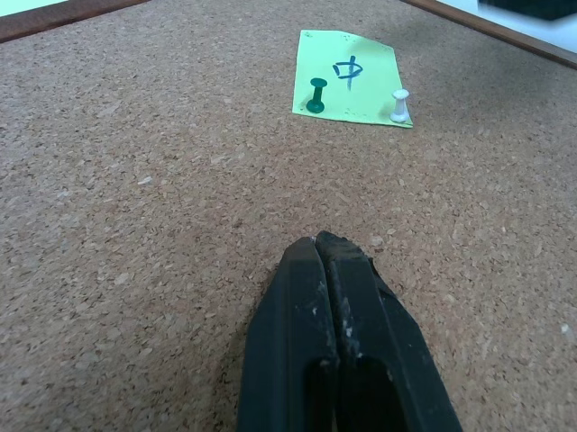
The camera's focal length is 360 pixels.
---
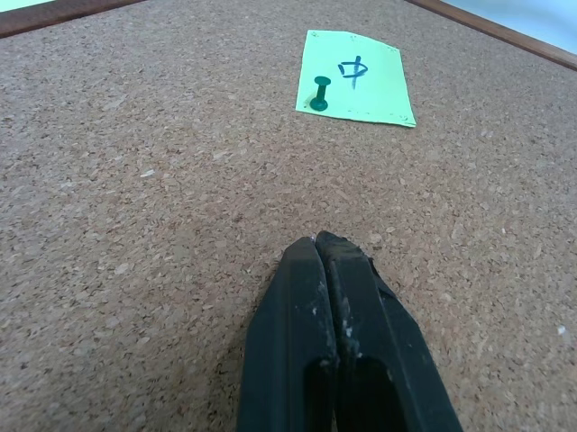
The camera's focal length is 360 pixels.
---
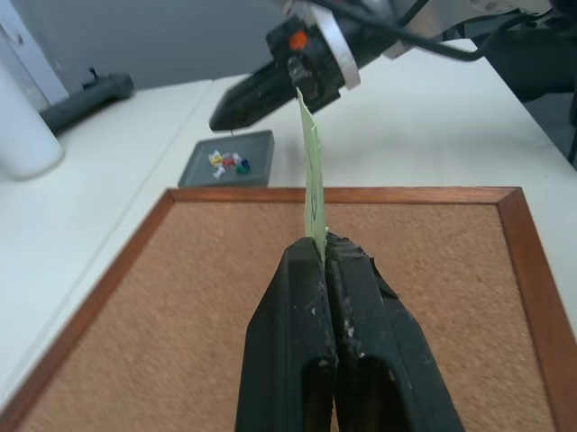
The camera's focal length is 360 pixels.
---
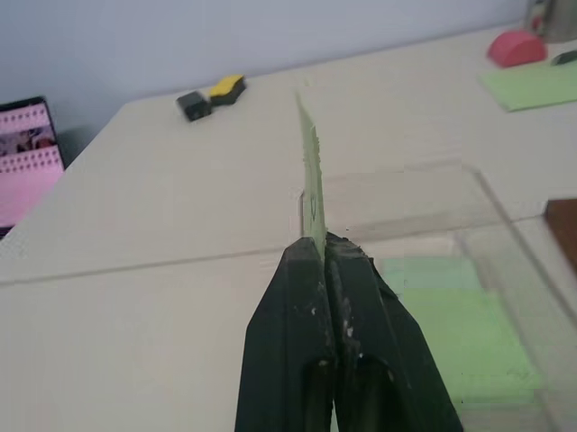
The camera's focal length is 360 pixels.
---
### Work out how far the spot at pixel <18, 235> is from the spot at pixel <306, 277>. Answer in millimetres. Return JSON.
{"value_mm": 430}

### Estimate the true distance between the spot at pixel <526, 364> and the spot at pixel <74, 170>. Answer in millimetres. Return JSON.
{"value_mm": 538}

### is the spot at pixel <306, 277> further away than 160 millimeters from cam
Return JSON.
{"value": false}

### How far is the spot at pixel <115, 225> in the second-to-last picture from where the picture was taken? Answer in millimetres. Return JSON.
{"value_mm": 335}

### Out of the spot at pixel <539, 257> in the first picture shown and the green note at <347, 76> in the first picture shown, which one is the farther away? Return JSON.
{"value": "green note at <347, 76> in the first picture shown"}

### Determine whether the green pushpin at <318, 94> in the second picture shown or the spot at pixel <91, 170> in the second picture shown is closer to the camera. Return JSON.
{"value": "spot at pixel <91, 170> in the second picture shown"}

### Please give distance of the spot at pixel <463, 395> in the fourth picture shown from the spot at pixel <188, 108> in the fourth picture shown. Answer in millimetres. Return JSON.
{"value_mm": 476}

